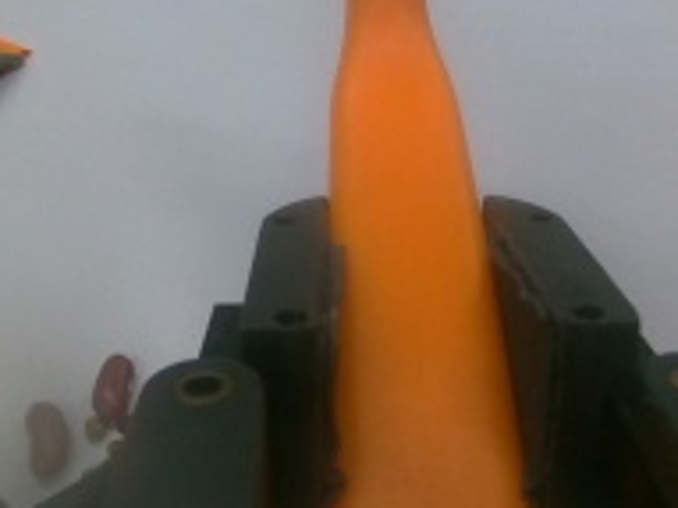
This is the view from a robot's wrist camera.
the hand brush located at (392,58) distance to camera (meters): 0.10
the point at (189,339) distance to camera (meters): 0.18
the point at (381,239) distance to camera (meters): 0.09
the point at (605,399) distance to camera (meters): 0.08
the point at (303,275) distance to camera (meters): 0.09
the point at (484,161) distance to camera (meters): 0.22
